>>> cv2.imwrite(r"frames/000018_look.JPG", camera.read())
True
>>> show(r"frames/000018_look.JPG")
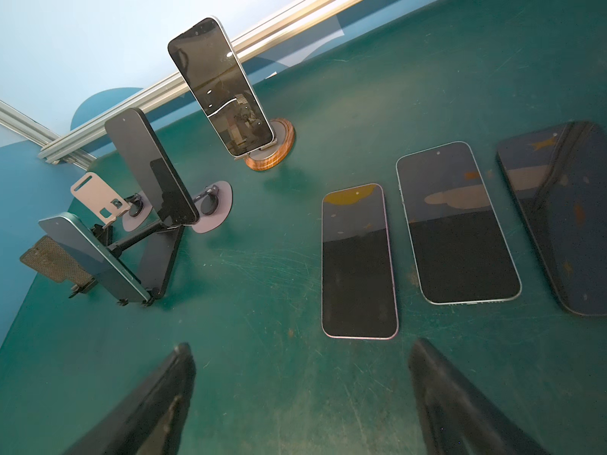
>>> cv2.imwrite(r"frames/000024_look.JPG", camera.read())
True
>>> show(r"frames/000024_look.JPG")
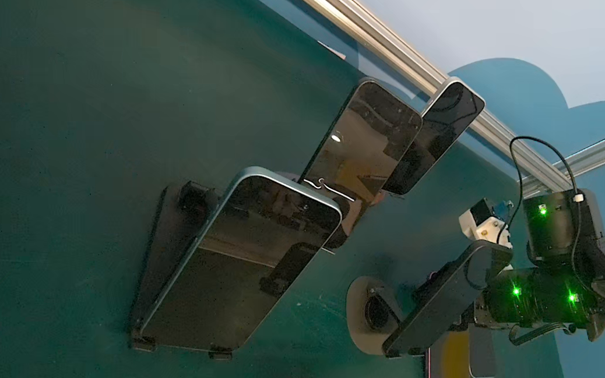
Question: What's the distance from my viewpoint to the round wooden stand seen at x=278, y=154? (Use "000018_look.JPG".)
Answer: 370 mm.

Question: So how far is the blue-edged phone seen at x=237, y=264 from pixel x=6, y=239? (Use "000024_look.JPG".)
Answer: 142 mm or so.

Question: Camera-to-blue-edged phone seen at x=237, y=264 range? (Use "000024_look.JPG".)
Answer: Roughly 260 mm.

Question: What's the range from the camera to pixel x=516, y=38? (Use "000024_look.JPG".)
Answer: I'd say 529 mm.

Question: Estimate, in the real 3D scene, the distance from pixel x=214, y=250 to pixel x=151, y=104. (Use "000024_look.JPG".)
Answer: Roughly 181 mm.

